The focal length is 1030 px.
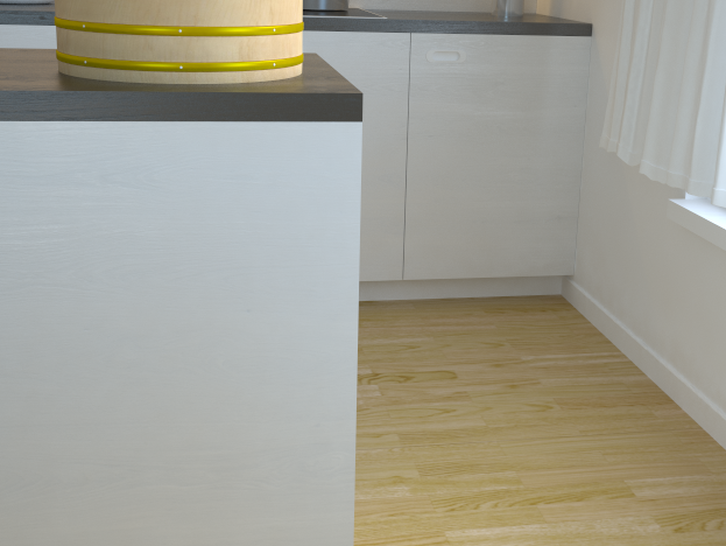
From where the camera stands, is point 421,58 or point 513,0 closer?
point 421,58

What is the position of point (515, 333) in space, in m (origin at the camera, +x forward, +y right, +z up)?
(3.25, 0.48, -0.19)

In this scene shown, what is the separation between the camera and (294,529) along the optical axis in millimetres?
1598

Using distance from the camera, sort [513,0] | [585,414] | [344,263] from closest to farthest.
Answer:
[344,263] < [585,414] < [513,0]

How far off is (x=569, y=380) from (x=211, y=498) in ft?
5.10

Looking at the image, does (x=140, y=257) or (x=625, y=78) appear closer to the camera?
(x=140, y=257)

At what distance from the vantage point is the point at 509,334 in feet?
10.6

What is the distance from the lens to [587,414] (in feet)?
8.79

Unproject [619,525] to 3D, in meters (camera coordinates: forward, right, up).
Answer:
(2.16, 0.54, -0.53)

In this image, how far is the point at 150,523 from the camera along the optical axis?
61.4 inches

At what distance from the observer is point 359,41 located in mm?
3176

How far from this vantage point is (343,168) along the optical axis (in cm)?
144

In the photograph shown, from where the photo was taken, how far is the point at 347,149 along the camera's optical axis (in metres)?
1.44

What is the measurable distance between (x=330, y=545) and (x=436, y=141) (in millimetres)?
1911

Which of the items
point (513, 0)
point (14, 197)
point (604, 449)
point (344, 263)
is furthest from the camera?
point (513, 0)

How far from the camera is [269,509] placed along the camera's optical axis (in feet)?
5.19

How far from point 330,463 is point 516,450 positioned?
1005mm

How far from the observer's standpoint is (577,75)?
10.9ft

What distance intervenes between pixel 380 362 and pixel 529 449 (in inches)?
25.5

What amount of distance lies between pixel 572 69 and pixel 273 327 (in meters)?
2.11

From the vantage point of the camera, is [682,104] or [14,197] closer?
[14,197]

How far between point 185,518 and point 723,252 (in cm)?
152

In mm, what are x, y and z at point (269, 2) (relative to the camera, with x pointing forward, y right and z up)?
(1494, -136, 393)
